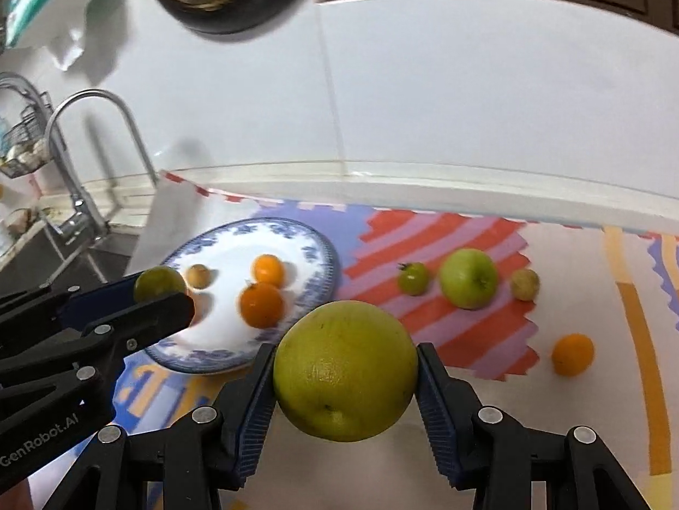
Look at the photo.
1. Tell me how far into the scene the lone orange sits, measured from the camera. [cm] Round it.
19cm
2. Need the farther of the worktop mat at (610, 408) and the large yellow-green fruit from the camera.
The worktop mat
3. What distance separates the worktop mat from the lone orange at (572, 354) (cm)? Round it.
6cm
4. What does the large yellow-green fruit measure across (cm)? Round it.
5cm
